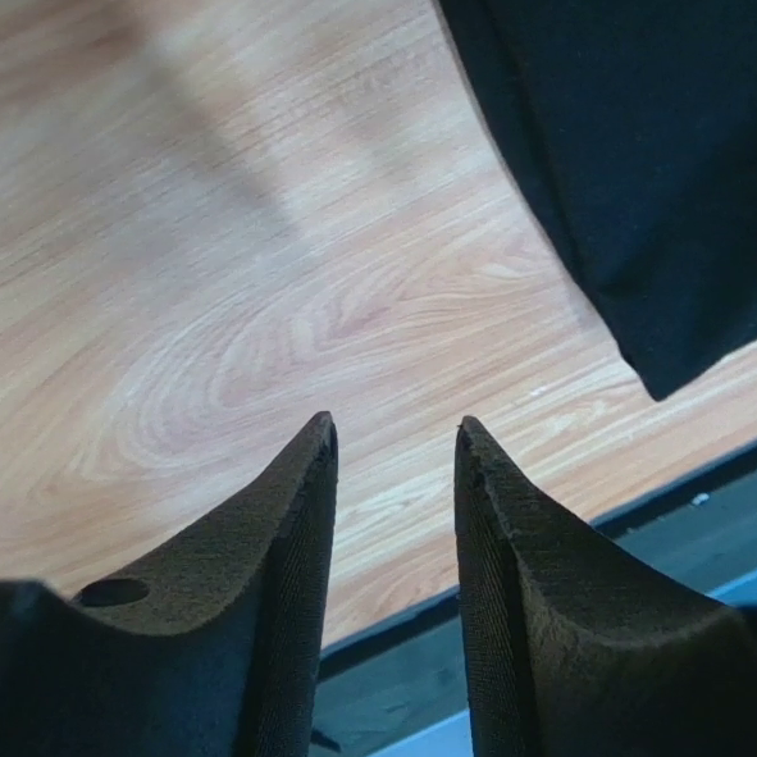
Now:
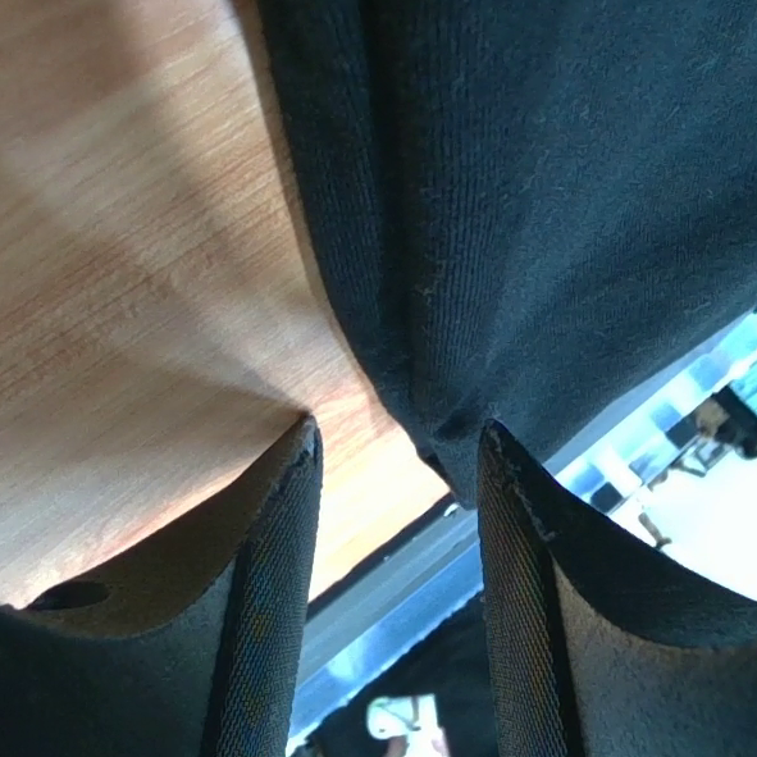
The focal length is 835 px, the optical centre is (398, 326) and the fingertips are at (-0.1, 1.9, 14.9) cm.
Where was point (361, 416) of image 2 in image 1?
[553, 293]
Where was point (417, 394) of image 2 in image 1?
[584, 277]
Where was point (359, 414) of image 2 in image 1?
[549, 289]
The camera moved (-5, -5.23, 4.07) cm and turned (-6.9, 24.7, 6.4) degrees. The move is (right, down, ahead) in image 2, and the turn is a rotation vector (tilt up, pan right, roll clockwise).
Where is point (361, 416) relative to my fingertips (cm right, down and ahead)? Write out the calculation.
In image 1: (553, 293)
Lens distortion: small
Corrected for the turn = (553, 293) rotated by (6.9, -24.7, -6.4) degrees = (176, 192)
Disparity in y = 192 - 416 = -224 px
Pixels from centre = 192 - 326 = -134 px
Depth = (focal length · move down - pixels from centre · move ahead) / disparity = (835 · (-5.23) - (-134) · 4.07) / (-224) = (-4367.05 - (-545.38)) / (-224) = -3821.67 / (-224) = 17.1 cm
Right of the camera = (x - centre x) · depth / focal length = (361 - 398) · 17.1 / 835 = -0.8 cm
Down from the camera = (y - centre y) · depth / focal length = (416 - 326) · 17.1 / 835 = 1.8 cm
From the fingertips = (right, down, depth) - fingertips = (-0.8, 1.8, 17.1) - (-0.1, 1.9, 14.9) = (-0.7, -0.1, 2.2) cm
Between the fingers? maybe
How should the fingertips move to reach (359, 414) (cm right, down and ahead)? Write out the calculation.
In image 1: (549, 289)
Lens distortion: small
Corrected for the turn = (549, 289) rotated by (6.9, -24.7, -6.4) degrees = (171, 188)
Disparity in y = 188 - 414 = -226 px
Pixels from centre = 188 - 326 = -138 px
Depth = (focal length · move down - pixels from centre · move ahead) / disparity = (835 · (-5.23) - (-138) · 4.07) / (-226) = (-4367.05 - (-561.66)) / (-226) = -3805.39 / (-226) = 16.8 cm
Right of the camera = (x - centre x) · depth / focal length = (359 - 398) · 16.8 / 835 = -0.8 cm
Down from the camera = (y - centre y) · depth / focal length = (414 - 326) · 16.8 / 835 = 1.8 cm
From the fingertips = (right, down, depth) - fingertips = (-0.8, 1.8, 16.8) - (-0.1, 1.9, 14.9) = (-0.7, -0.1, 1.9) cm
Between the fingers? maybe
